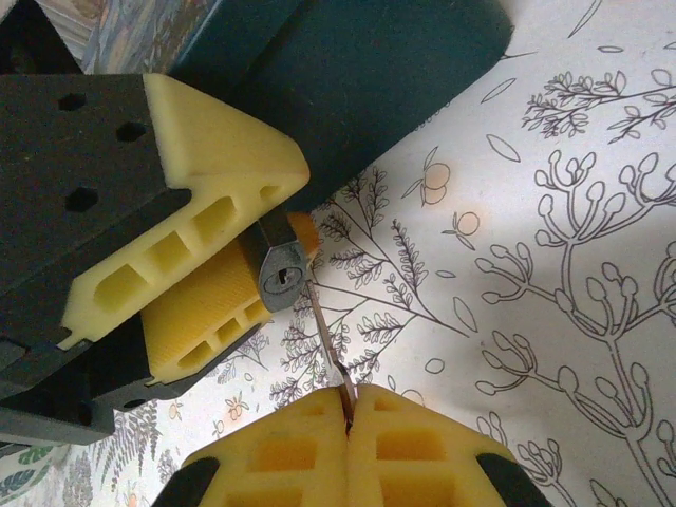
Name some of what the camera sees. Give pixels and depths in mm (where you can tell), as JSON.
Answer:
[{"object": "key", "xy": [324, 337]}, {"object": "padlock", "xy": [282, 277], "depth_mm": 107}]

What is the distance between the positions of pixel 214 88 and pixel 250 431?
7.9 cm

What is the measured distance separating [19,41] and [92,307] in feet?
0.340

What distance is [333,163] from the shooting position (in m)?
0.144

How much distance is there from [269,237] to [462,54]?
75mm

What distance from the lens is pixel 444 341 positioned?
0.382 feet

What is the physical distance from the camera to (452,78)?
12.3 cm

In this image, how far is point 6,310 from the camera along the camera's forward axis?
66mm

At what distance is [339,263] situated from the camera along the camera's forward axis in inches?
6.05

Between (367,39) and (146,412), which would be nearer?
(367,39)

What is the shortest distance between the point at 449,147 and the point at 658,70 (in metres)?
0.053

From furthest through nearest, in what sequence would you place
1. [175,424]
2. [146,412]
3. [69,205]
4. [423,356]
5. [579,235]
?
1. [146,412]
2. [175,424]
3. [423,356]
4. [579,235]
5. [69,205]

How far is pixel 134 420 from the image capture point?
260 mm

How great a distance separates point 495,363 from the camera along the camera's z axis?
10.4 cm

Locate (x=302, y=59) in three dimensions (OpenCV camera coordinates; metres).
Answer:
(-0.010, -0.048, 0.103)

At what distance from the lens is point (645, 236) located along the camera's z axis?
0.087 metres

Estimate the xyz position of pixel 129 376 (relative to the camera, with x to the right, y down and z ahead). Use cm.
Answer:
(-5.5, 3.2, 10.7)

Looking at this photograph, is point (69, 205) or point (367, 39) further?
point (367, 39)
